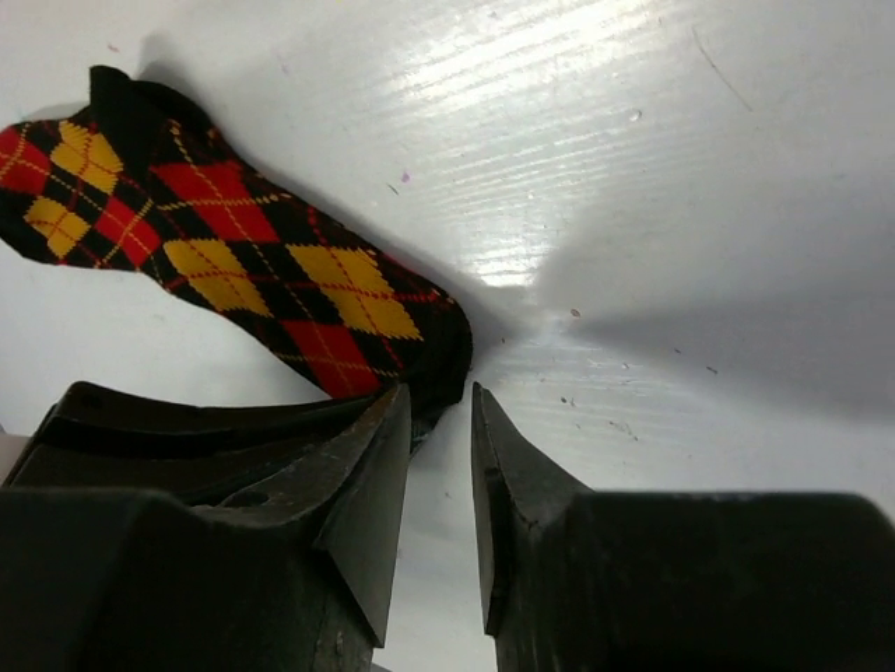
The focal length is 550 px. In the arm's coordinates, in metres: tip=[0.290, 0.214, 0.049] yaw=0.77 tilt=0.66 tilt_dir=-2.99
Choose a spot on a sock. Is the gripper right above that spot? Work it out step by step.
Sock: pixel (132, 185)
Where the gripper would land: (509, 339)
Offset right in the image: about -0.164 m
Offset up in the image: about 0.034 m
Image right, in the arm's axes = (cos(yaw), sin(yaw)) = (cos(0.77), sin(0.77)) = (0.718, 0.696)
Image up, in the arm's axes = (-sin(yaw), cos(yaw)) = (-0.696, 0.718)
Move = offset right * image right + offset up * image up = -0.164 * (0.718, 0.696) + 0.034 * (-0.696, 0.718) = (-0.141, -0.090) m
Goal = tip + move = (0.290, 0.214) + (-0.141, -0.090) = (0.149, 0.124) m
Length of the move = sqrt((-0.141)^2 + (-0.090)^2) = 0.167 m
Lined up (within 0.02 m)? 0.167 >= 0.02, so no
